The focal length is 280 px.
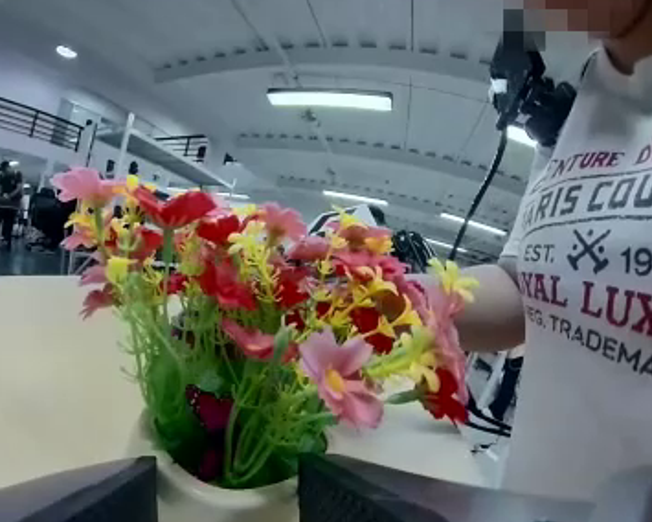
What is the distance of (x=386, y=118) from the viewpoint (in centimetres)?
355.9

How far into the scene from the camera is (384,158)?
4.363m

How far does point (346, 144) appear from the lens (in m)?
4.413

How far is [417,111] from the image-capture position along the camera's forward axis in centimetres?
323.7

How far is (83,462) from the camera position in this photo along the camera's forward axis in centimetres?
11.4

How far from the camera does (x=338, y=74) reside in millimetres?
2765

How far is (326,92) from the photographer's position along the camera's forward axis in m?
2.595

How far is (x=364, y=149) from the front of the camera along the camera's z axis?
4.393 meters

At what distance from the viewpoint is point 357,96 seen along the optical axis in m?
2.570
